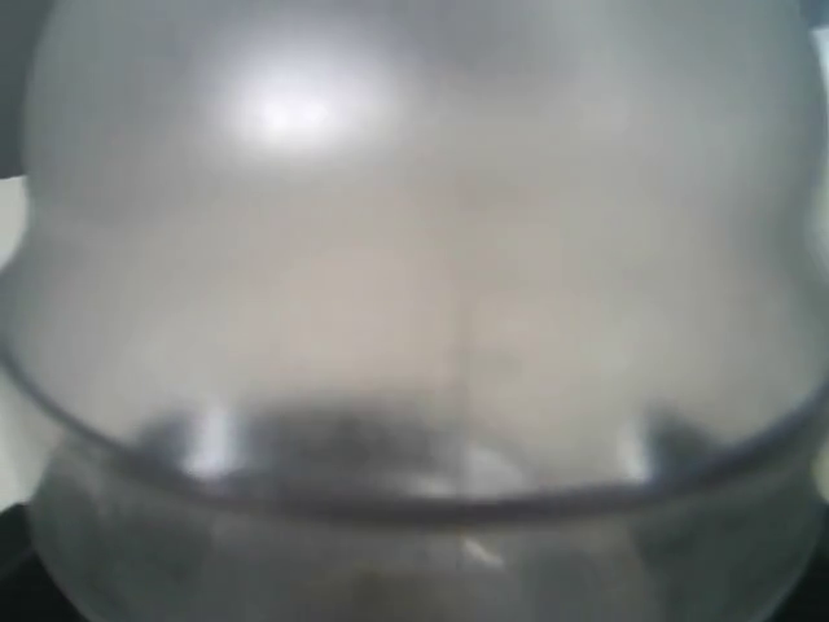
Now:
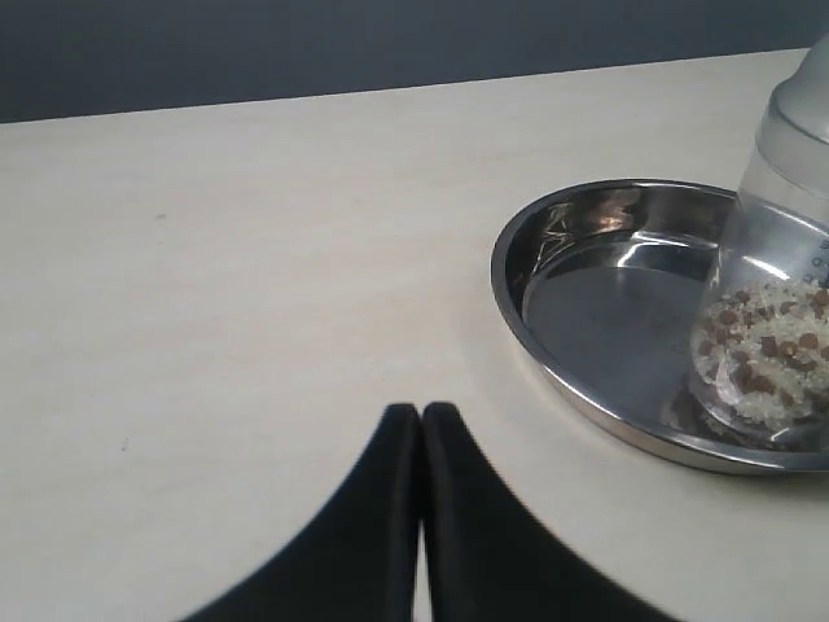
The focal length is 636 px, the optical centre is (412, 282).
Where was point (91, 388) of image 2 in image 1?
out of view
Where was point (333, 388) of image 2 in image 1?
out of view
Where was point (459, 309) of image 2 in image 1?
out of view
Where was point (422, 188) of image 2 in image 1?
out of view
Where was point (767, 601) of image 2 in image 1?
out of view
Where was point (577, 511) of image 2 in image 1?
out of view
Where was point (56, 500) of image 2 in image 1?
out of view
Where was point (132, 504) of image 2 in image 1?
out of view
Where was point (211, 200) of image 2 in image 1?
out of view
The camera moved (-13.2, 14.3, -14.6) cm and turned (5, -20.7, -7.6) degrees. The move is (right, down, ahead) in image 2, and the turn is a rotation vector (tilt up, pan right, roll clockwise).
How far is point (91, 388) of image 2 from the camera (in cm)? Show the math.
Same point in image 1: out of view, so can't triangulate
Depth: about 34.2 cm
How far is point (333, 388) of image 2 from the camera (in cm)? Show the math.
Same point in image 1: out of view, so can't triangulate
Depth: about 34.6 cm
